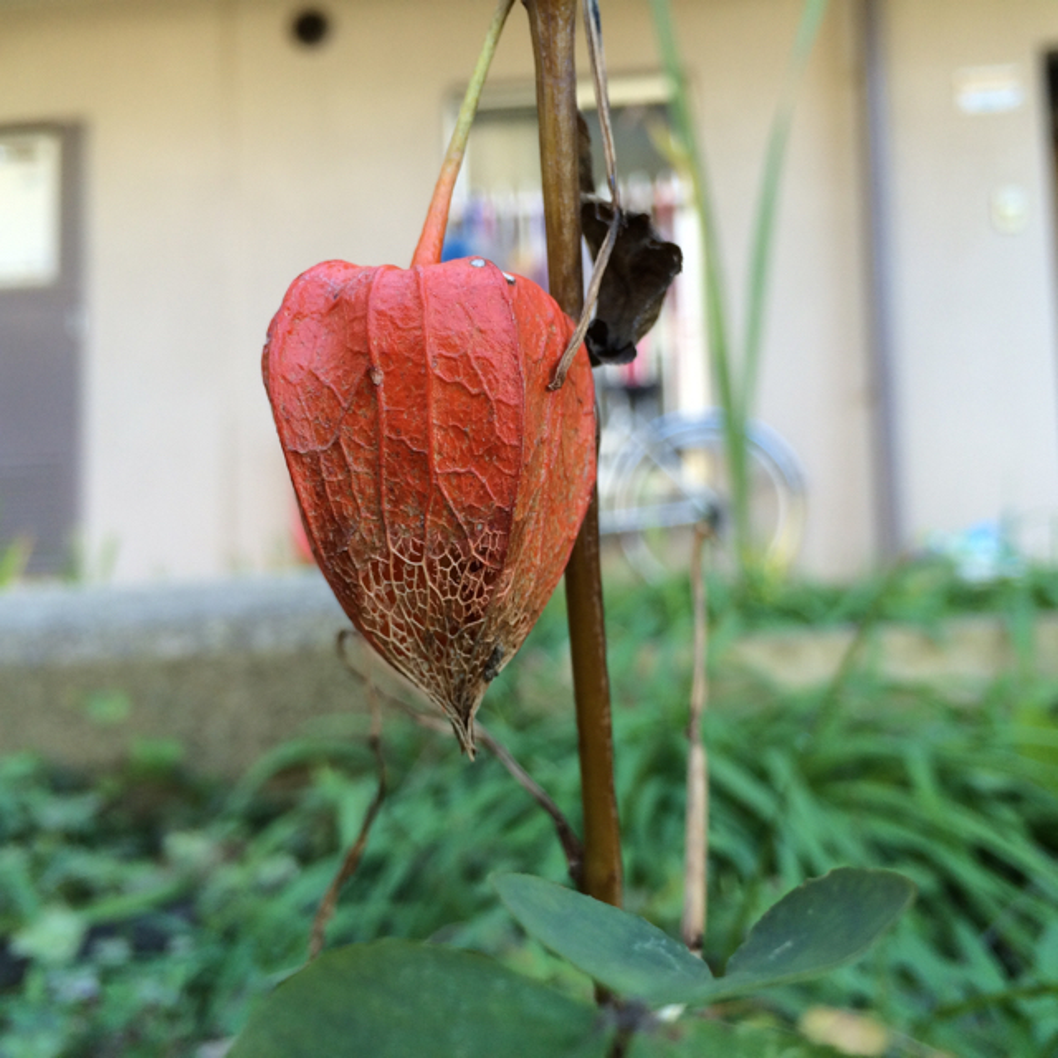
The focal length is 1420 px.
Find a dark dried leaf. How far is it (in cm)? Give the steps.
Position in the image: (624, 270)
Opposite edges: (577, 114), (633, 359)
Span in pixels = √((633 − 577)² + (359 − 114)²) = 251 px
Actual span ≈ 3.5 cm
Depth = focal length × actual span / span in pixels = 1420 × 3.5 / 251 = 19.8 cm
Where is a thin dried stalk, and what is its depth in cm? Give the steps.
Position in the image: (696, 772)
Opposite edges: (696, 954), (700, 524)
Span in pixels = √((700 − 696)² + (954 − 524)²) = 430 px
Actual span ≈ 6.6 cm
Depth = focal length × actual span / span in pixels = 1420 × 6.6 / 430 = 21.8 cm
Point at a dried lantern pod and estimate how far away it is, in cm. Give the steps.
Position in the image: (432, 457)
Opposite edges: (397, 268), (471, 749)
Span in pixels = √((471 − 397)² + (749 − 268)²) = 487 px
Actual span ≈ 5.9 cm
Depth = focal length × actual span / span in pixels = 1420 × 5.9 / 487 = 17.2 cm
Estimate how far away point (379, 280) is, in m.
0.171
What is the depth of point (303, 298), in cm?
17.6
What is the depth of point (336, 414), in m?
0.173
